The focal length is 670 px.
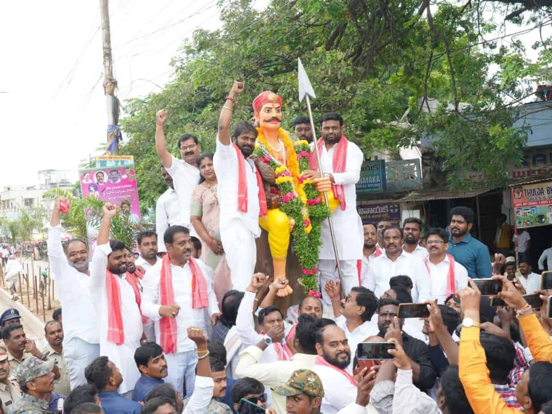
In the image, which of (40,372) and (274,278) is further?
(274,278)

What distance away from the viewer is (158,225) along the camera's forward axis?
7988 mm

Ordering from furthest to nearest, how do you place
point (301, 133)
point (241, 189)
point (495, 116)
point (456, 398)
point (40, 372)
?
point (495, 116) > point (301, 133) > point (241, 189) > point (40, 372) > point (456, 398)

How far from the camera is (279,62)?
1347 cm

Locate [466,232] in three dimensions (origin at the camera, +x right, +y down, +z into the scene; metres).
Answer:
(1.99, 0.26, 7.02)

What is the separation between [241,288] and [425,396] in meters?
3.02

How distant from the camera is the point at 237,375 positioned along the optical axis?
469 centimetres

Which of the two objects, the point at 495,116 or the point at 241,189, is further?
the point at 495,116

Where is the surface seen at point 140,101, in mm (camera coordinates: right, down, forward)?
(-3543, -2761, 17609)

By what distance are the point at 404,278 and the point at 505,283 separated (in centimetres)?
231

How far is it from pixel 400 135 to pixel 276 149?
718 centimetres

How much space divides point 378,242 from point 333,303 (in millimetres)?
2163

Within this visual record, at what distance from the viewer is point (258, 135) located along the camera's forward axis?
7.02 meters

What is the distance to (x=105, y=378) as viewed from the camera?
4695 mm

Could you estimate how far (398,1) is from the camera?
35.2ft

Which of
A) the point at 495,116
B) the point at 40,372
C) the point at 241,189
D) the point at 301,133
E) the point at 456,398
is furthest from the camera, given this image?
the point at 495,116

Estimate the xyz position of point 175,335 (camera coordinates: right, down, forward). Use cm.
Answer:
(-86, 111, 582)

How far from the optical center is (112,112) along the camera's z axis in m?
12.7

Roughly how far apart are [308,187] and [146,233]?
1.88 m

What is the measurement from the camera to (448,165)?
12.5 metres

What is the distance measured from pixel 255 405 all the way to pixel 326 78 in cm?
855

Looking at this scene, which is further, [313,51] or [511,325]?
[313,51]

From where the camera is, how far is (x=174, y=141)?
13547mm
